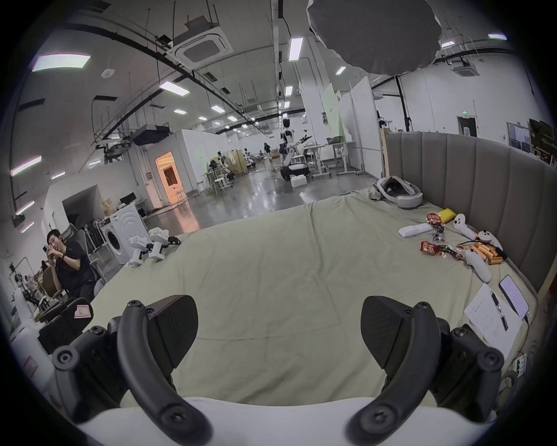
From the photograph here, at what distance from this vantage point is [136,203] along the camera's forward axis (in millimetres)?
5525

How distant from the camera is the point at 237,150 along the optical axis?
20.817 feet

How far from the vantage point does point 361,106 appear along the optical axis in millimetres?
2228

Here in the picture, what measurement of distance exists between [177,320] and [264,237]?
68.3cm

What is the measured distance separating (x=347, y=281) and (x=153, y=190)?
27.002 ft

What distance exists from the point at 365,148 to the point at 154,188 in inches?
316.77

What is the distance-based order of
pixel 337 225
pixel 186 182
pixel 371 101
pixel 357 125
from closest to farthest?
pixel 337 225, pixel 371 101, pixel 357 125, pixel 186 182

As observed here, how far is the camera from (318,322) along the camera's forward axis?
0.327m

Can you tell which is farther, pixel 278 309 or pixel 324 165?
pixel 324 165

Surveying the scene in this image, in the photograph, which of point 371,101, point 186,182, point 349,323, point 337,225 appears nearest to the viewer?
point 349,323

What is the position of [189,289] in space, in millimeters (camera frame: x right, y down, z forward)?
(-329, 242, 523)

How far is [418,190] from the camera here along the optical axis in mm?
640

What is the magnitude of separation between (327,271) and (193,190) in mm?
7296

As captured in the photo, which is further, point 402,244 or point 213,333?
point 402,244

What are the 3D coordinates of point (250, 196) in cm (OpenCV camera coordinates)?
(-67.4, -65.4, 388.5)

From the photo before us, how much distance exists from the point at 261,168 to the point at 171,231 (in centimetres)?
436.1

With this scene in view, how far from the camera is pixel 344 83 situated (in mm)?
4616

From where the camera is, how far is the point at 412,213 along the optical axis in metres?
0.581

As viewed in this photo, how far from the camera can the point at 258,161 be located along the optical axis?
259.80 inches

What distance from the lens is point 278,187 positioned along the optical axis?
152.22 inches

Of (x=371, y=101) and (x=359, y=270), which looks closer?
(x=359, y=270)

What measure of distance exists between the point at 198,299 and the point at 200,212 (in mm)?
3853

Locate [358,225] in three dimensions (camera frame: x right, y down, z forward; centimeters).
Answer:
(33.6, 0.7, 64.1)
